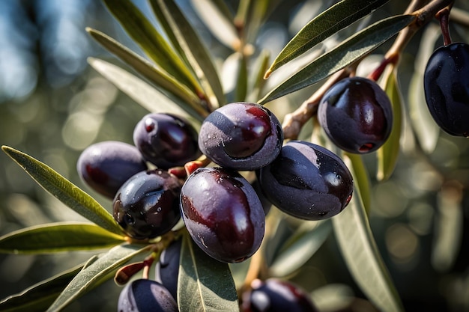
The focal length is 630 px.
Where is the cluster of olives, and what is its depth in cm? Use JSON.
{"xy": [212, 188], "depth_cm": 14.3}
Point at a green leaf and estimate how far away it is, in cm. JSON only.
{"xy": [342, 55], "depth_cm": 15.0}
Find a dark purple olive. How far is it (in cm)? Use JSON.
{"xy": [222, 214], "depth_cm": 14.2}
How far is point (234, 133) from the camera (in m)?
0.146
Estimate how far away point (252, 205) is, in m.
0.145
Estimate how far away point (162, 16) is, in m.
0.191
